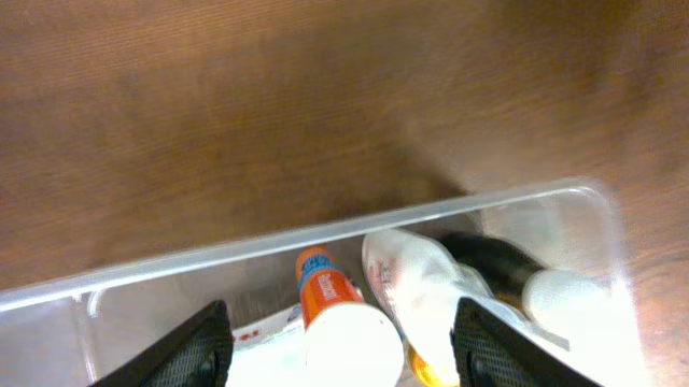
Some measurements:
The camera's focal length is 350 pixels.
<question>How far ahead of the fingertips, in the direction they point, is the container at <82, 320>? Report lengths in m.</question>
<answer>0.099 meters</answer>
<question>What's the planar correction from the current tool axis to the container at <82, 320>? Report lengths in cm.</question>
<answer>17.5 centimeters left, then 10.6 centimeters down</answer>
